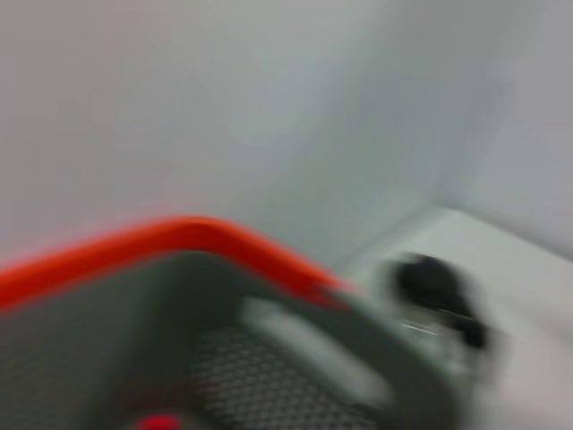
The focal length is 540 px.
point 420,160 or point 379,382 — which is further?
point 420,160

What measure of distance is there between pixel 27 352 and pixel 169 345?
11.7cm

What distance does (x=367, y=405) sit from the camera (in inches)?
14.02

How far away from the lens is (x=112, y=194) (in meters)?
0.34

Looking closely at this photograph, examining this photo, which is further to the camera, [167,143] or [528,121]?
[528,121]

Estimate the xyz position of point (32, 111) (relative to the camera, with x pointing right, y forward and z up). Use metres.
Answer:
(-0.123, 0.273, 0.053)

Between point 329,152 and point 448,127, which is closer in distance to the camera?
point 329,152

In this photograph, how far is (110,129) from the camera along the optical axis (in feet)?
1.02

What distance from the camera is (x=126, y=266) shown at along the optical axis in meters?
0.36

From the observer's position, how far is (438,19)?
0.53 metres

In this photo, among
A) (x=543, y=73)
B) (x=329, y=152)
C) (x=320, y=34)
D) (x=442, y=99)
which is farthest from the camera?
(x=543, y=73)

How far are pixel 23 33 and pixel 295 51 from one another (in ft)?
0.64

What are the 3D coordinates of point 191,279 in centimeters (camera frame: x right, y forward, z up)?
(-6.6, 40.6, -4.6)

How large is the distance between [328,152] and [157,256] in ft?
0.66

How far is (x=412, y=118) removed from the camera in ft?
1.99

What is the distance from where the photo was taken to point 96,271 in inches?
13.52

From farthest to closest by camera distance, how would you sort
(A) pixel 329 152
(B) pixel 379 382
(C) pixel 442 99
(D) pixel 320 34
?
(C) pixel 442 99 > (A) pixel 329 152 > (D) pixel 320 34 > (B) pixel 379 382

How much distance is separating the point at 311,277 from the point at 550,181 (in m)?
0.58

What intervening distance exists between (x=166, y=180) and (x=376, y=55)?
0.751 ft

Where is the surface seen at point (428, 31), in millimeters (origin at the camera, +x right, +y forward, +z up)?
(143, 531, 181)

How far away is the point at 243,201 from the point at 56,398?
0.19 metres

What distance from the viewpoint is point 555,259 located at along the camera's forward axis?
0.78m

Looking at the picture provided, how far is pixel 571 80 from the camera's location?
72.4cm
